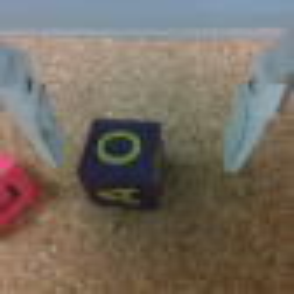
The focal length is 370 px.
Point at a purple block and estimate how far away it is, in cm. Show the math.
Pixel: (120, 166)
Edge pixels: (120, 120), (120, 204)
Apparent span = 204 − 120 = 84 px
True span ≈ 4.2 cm
Distance = focal length × true span / apparent span = 370 × 4.2 / 84 = 18.5 cm
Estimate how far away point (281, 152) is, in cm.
20.4
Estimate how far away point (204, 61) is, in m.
0.25
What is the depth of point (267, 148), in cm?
20.6
